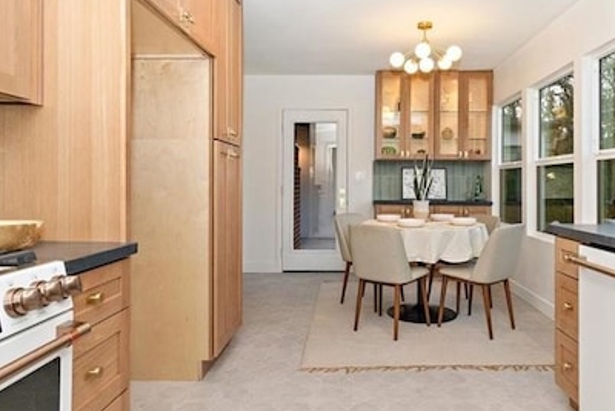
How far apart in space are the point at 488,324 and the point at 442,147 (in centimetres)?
272

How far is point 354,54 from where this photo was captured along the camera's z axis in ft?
16.9

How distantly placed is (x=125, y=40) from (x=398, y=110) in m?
4.33

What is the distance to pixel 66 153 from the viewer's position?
6.19ft

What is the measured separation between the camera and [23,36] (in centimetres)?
181

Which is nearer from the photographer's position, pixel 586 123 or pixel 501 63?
pixel 586 123

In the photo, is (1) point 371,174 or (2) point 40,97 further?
(1) point 371,174

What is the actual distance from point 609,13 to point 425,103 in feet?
8.98

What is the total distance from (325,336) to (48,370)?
2.51 m

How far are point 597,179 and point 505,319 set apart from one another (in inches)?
49.8

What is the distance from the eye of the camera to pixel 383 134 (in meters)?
5.85

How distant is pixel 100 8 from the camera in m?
1.89

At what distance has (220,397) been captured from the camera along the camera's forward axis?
2.60m

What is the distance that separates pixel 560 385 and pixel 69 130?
7.60 ft

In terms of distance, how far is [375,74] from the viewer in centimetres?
594

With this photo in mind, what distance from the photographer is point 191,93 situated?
9.26 feet

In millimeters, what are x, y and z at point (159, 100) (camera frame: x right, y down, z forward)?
(-781, -555, 2853)

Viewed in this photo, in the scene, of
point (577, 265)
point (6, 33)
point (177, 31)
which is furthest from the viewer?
point (177, 31)

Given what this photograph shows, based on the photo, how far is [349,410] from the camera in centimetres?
240

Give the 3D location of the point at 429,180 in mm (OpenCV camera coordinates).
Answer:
(1435, -284, 5897)

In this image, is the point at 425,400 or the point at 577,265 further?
the point at 425,400

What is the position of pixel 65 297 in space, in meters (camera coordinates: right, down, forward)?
(-0.56, 0.22, 1.25)

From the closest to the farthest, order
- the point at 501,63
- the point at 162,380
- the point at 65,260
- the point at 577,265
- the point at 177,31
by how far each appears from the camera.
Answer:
1. the point at 65,260
2. the point at 577,265
3. the point at 177,31
4. the point at 162,380
5. the point at 501,63
